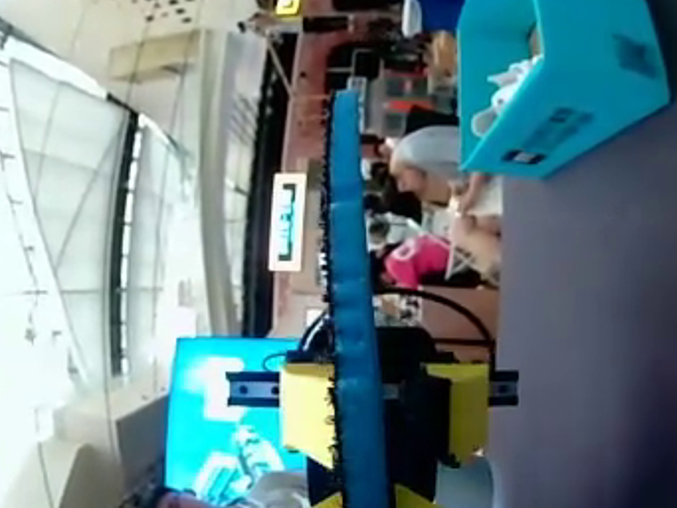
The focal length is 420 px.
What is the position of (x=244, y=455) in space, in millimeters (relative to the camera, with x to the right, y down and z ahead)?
(-365, 730, 1388)

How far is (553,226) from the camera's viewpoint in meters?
0.59

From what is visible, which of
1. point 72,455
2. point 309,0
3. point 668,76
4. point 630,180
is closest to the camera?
point 668,76

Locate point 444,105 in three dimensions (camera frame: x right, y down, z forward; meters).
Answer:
(1.274, -1.920, 4.938)

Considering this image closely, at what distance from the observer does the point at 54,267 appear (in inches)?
169.19

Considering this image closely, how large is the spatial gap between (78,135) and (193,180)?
6.477 ft

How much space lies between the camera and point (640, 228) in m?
0.35

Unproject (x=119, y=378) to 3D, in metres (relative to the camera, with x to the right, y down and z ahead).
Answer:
(-3.180, 1.624, 5.203)

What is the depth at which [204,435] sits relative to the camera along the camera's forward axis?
141.7 centimetres

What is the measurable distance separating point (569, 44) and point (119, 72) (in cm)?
676.5

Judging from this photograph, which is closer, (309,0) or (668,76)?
(668,76)

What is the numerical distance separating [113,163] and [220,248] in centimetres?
214.5

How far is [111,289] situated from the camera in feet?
17.44

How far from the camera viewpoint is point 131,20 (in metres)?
5.07

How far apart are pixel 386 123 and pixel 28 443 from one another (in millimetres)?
5807

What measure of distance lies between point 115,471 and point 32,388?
183.4 cm

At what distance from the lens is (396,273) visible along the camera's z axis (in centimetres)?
339.4

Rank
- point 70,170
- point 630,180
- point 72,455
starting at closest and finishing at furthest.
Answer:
1. point 630,180
2. point 72,455
3. point 70,170

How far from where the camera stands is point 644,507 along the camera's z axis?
26.3 centimetres

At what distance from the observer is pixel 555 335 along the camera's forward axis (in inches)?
21.76

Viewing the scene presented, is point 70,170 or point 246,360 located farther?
point 70,170

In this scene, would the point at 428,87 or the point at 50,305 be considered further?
the point at 428,87

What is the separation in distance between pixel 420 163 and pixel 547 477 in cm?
152.4
